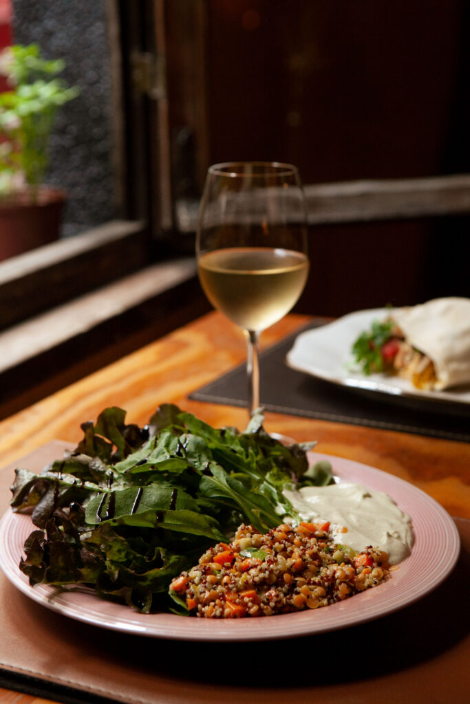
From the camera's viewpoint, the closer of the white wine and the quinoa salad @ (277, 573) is the quinoa salad.
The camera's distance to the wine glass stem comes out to 959 millimetres.
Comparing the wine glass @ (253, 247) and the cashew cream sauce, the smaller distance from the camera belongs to the cashew cream sauce.
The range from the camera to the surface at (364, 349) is 1070 millimetres.
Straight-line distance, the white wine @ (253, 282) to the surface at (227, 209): 58 millimetres.
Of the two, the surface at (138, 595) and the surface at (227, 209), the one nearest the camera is the surface at (138, 595).
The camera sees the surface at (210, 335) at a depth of 1248 millimetres.
